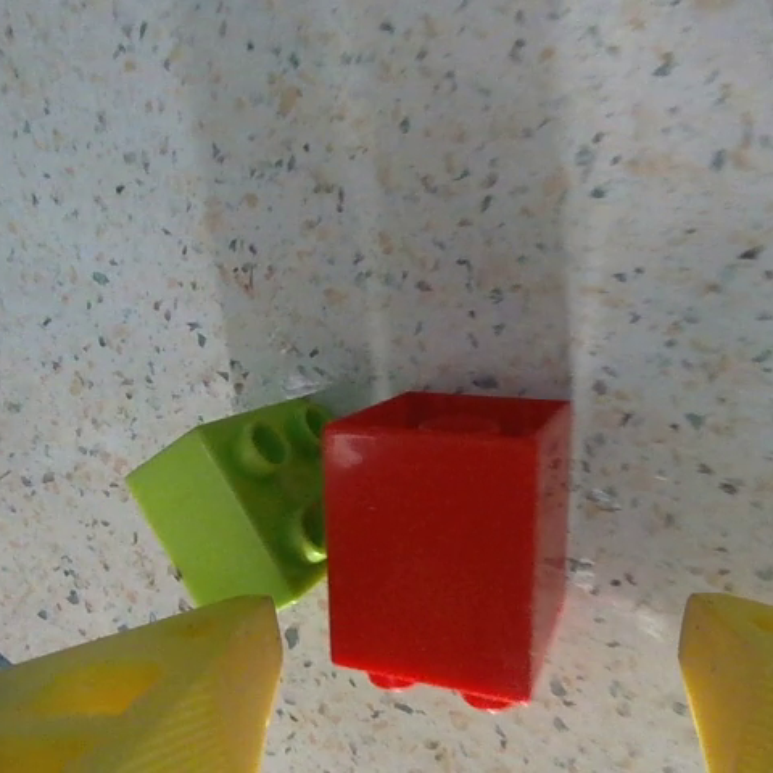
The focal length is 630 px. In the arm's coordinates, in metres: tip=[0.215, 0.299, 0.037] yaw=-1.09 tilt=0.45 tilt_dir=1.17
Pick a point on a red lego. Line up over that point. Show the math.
Red lego: pixel (446, 487)
Going straight down, the gripper lands at: (478, 627)
Error right in the image ≈ -0.003 m
Error up in the image ≈ 0.023 m
Image right, in the arm's axes = (cos(yaw), sin(yaw)) = (cos(-1.09), sin(-1.09)) = (0.462, -0.887)
Image up, in the arm's axes = (-sin(yaw), cos(yaw)) = (0.887, 0.462)
Move = error right × image right + error up × image up = -0.003 × (0.462, -0.887) + 0.023 × (0.887, 0.462) = (0.019, 0.013) m
Goal = tip + move = (0.215, 0.299) + (0.019, 0.013) = (0.234, 0.312) m
Distance to move = √(0.019² + 0.013²) = 0.023 m
Lined up before moving (within 0.02 m)? 0.023 ≥ 0.02, so no
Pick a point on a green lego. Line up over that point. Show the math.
Green lego: pixel (229, 498)
Going straight down, the gripper lands at: (478, 627)
Error right in the image ≈ -0.039 m
Error up in the image ≈ 0.018 m
Image right, in the arm's axes = (cos(yaw), sin(yaw)) = (cos(-1.09), sin(-1.09)) = (0.462, -0.887)
Image up, in the arm's axes = (-sin(yaw), cos(yaw)) = (0.887, 0.462)
Move = error right × image right + error up × image up = -0.039 × (0.462, -0.887) + 0.018 × (0.887, 0.462) = (-0.002, 0.043) m
Goal = tip + move = (0.215, 0.299) + (-0.002, 0.043) = (0.213, 0.342) m
Distance to move = √((-0.002)² + 0.043²) = 0.043 m
Lined up before moving (within 0.02 m)? 0.043 ≥ 0.02, so no
